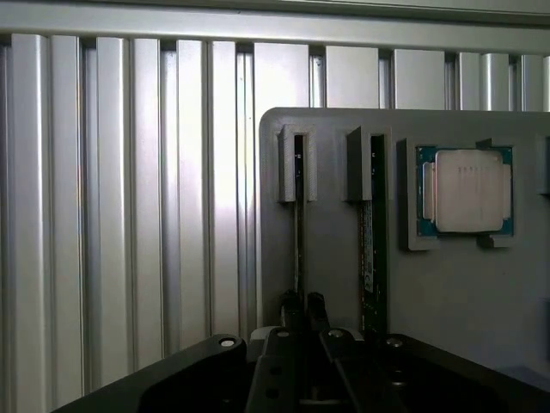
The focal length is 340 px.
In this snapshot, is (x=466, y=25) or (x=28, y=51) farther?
(x=466, y=25)

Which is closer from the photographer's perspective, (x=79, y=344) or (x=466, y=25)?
(x=79, y=344)

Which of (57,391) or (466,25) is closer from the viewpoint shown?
(57,391)

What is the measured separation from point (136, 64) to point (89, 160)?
5.5 centimetres

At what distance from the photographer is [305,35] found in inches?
7.21

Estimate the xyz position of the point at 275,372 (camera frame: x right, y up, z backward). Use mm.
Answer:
(0, -42, -87)

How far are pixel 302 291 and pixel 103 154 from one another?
0.398 feet

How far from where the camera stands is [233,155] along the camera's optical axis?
18.0 centimetres

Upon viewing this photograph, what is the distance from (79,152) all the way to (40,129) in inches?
0.85

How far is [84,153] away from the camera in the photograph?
0.565ft

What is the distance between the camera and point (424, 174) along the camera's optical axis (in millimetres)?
166

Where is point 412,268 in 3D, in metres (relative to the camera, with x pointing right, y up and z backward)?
(0.072, -0.030, -0.177)

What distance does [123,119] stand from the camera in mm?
173

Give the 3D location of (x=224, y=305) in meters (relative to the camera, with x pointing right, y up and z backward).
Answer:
(-0.026, -0.050, -0.178)

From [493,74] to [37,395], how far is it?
30.0 cm

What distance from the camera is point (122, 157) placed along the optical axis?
173mm

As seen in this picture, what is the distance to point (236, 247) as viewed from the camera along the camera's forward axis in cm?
17.9

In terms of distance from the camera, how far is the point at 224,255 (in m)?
0.18

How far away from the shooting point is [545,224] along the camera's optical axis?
18.6 cm

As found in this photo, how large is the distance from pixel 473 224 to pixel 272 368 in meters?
0.13

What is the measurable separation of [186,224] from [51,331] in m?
0.09
